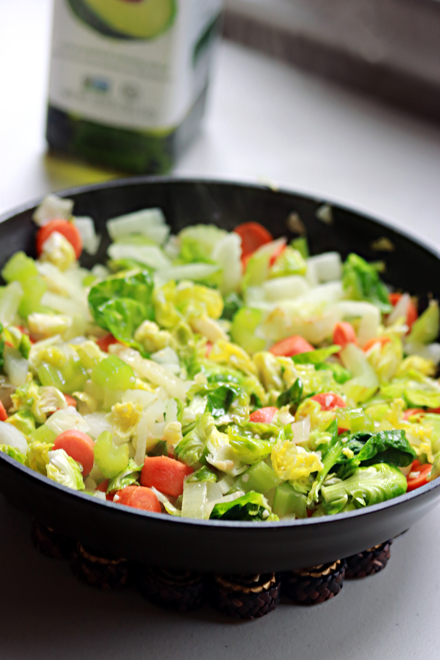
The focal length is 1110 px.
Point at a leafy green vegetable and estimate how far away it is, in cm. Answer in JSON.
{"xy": [363, 452], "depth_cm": 61.3}
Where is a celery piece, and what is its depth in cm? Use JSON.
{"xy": [257, 479], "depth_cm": 59.8}
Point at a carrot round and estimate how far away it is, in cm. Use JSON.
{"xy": [165, 474], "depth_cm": 60.4}
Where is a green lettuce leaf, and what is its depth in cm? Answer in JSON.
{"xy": [366, 487], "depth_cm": 59.3}
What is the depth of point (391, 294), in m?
0.80
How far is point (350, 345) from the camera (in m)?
0.74
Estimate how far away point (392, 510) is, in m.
0.55
